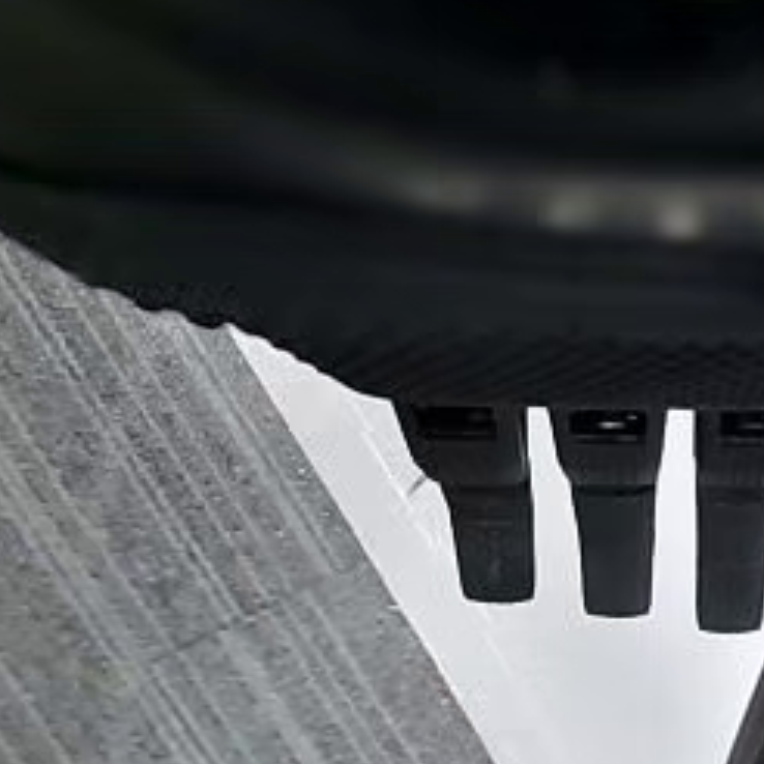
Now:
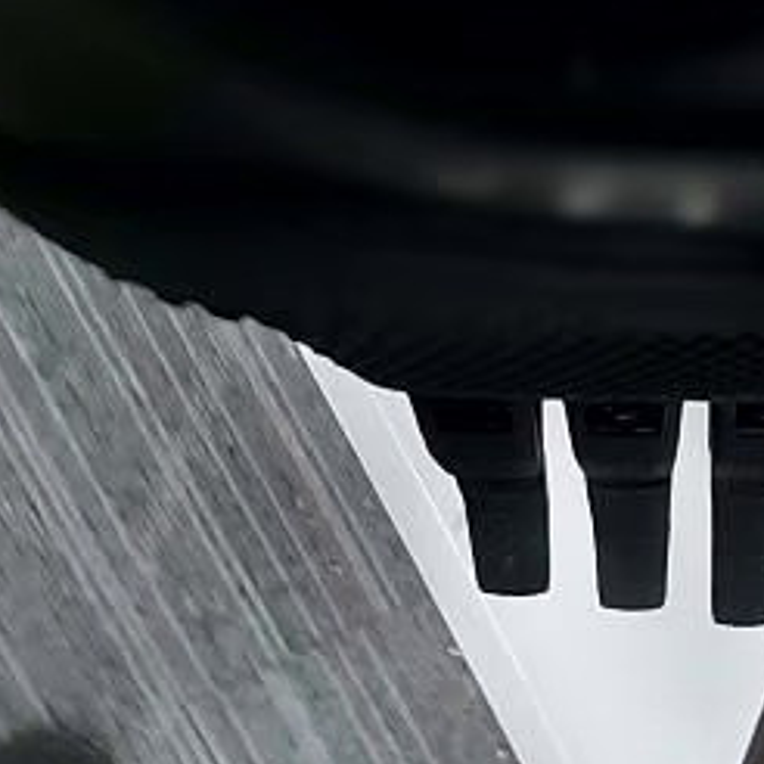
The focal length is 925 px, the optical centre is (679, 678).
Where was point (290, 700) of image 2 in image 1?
[247, 658]
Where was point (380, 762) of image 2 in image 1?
[338, 712]
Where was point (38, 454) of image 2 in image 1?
out of view
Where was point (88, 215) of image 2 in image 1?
on the gripper
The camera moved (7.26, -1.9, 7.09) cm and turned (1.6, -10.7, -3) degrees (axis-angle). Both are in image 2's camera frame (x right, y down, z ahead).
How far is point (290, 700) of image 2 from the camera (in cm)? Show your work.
Match in image 1: (247, 658)
Lens distortion: small
With the camera's turn undone = (247, 658) rotated by (-1.6, 10.7, 3) degrees = (444, 668)
Parallax in x = 444 - 290 = 154 px
Pixels from centre = 444 - 679 = -235 px
Depth = (focal length * move right - pixels from centre * move ahead) / parallax = (925 * 7.26 - (-235) * 7.09) / 154 = (6715.5 - (-1666.15)) / 154 = 8381.65 / 154 = 54.4 cm
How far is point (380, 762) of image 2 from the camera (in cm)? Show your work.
Match in image 1: (338, 712)
Lens distortion: small
With the camera's turn undone = (338, 712) rotated by (-1.6, 10.7, 3) degrees = (521, 723)
Parallax in x = 521 - 380 = 141 px
Pixels from centre = 521 - 679 = -158 px
Depth = (focal length * move right - pixels from centre * move ahead) / parallax = (925 * 7.26 - (-158) * 7.09) / 141 = (6715.5 - (-1120.22)) / 141 = 7835.72 / 141 = 55.6 cm
